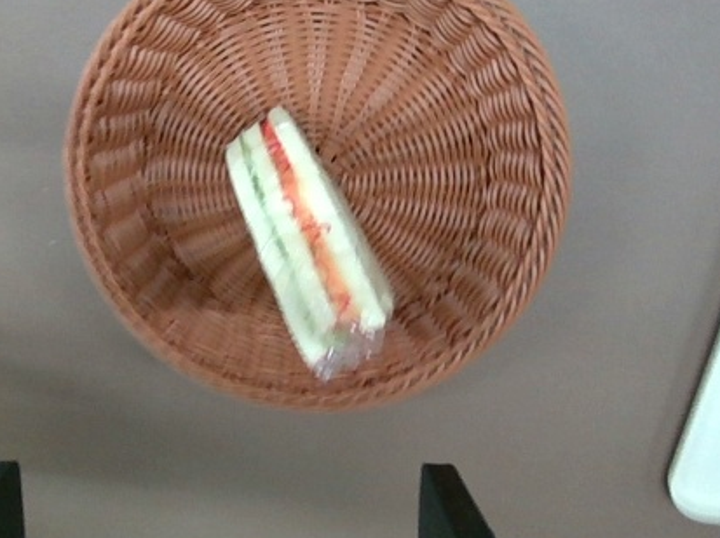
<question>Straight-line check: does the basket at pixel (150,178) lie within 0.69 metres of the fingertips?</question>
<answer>Yes.</answer>
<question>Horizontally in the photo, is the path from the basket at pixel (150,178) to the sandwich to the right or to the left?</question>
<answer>Right.</answer>
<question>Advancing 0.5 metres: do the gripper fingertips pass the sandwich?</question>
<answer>Yes.</answer>
